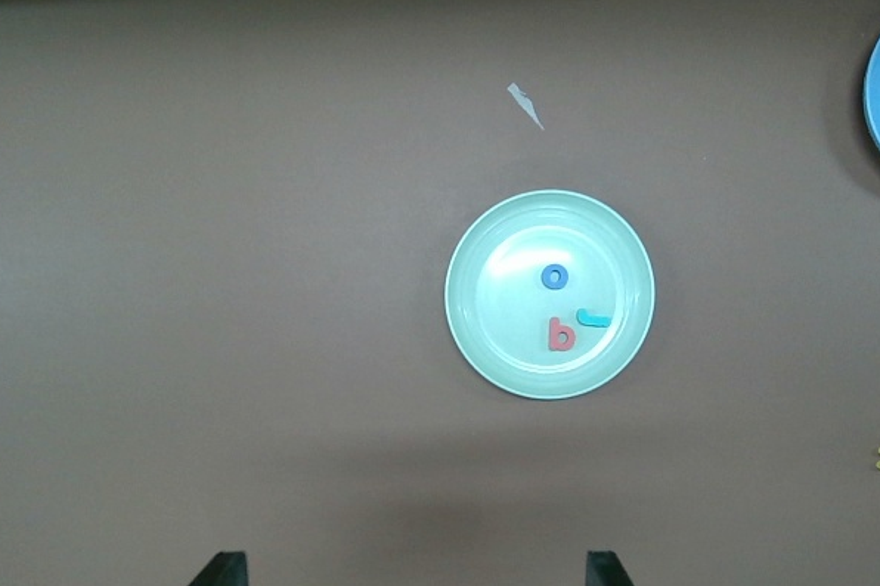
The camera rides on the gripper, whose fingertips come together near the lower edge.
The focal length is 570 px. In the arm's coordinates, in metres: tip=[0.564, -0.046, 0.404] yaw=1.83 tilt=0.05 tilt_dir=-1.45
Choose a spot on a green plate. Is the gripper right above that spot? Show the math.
Green plate: pixel (487, 245)
Where the gripper would land: (466, 376)
Offset right in the picture ≈ 0.023 m
Offset up in the picture ≈ 0.128 m
Picture right, in the arm's axes = (cos(yaw), sin(yaw)) = (cos(1.83), sin(1.83)) = (-0.256, 0.967)
Picture up, in the arm's axes = (-sin(yaw), cos(yaw)) = (-0.967, -0.256)
Move = offset right × picture right + offset up × picture up = 0.023 × (-0.256, 0.967) + 0.128 × (-0.967, -0.256) = (-0.130, -0.011) m
Goal = tip + move = (0.564, -0.046) + (-0.130, -0.011) = (0.434, -0.057) m
Distance to move = √((-0.130)² + (-0.011)²) = 0.130 m
Lined up (within 0.02 m)? 0.130 ≥ 0.02, so no
